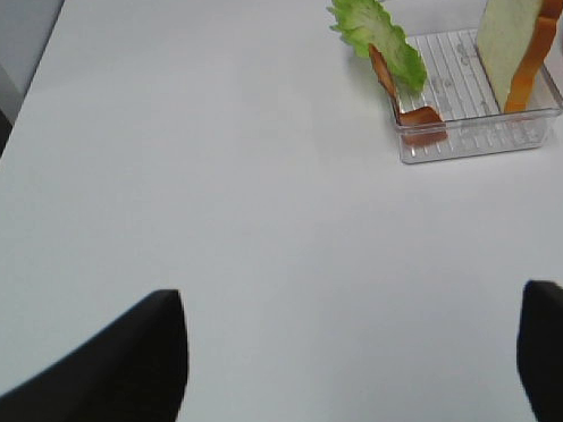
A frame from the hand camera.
[request] In image terms, is the lettuce left of the end effector?
[A] No
[B] Yes
[reply] A
[request] Find the left/right offset of the bread relative to the tips of the gripper.
[A] left by 14 cm
[B] right by 14 cm
[reply] B
[request] How far must I push the gripper forward so the fingertips line up with the bread?
[A] 20 cm
[B] 36 cm
[C] 11 cm
[reply] B
[request] What's the along-axis gap between the gripper tips and the lettuce?
[A] 11 cm
[B] 21 cm
[C] 42 cm
[reply] C
